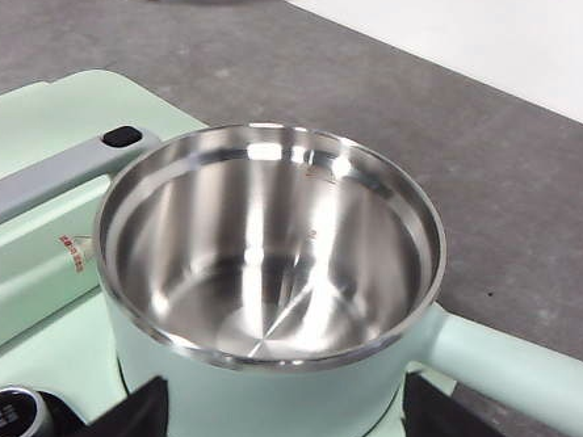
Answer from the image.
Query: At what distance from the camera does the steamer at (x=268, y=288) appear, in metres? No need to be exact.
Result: 0.34 metres
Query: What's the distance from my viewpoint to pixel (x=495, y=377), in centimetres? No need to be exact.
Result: 25 centimetres
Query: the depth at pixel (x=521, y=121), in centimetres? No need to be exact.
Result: 65 centimetres
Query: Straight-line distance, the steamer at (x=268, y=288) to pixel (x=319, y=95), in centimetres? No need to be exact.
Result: 36 centimetres
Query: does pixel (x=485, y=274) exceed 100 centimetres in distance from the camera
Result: no
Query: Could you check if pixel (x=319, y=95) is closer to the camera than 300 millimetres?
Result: no
